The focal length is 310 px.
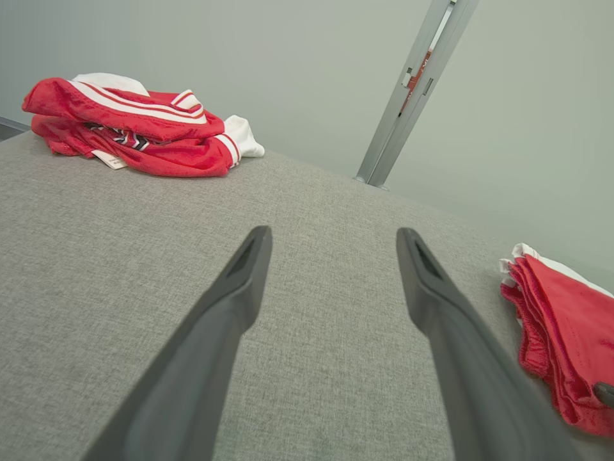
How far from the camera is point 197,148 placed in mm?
322

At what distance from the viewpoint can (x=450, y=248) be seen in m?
0.353

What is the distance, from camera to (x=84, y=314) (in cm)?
18.4

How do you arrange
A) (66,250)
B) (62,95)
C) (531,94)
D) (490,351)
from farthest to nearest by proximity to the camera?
(531,94), (62,95), (66,250), (490,351)

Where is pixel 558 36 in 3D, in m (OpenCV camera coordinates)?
(0.478, -0.368, 0.538)

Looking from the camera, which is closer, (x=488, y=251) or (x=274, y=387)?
(x=274, y=387)

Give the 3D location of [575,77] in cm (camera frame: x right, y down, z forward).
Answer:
(54.1, -30.7, 57.2)

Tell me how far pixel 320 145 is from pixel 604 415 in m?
0.645

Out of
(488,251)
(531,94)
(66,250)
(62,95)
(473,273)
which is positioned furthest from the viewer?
(531,94)

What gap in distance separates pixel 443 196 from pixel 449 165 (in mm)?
82

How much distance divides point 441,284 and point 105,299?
19.6cm

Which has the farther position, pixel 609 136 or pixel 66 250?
pixel 609 136

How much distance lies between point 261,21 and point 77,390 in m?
0.661

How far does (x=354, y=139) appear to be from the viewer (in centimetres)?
70.9

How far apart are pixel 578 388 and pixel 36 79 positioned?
3.536 ft

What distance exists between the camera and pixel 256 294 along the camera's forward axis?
0.087 m

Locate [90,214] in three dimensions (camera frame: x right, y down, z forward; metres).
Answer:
(-0.164, -0.013, 0.242)

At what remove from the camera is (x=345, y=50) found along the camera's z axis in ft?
1.990

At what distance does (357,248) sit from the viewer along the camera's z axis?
297 millimetres

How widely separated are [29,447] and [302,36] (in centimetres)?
68.1

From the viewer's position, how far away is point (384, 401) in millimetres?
192

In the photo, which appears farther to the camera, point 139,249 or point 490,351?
point 139,249

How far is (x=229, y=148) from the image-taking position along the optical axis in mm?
337
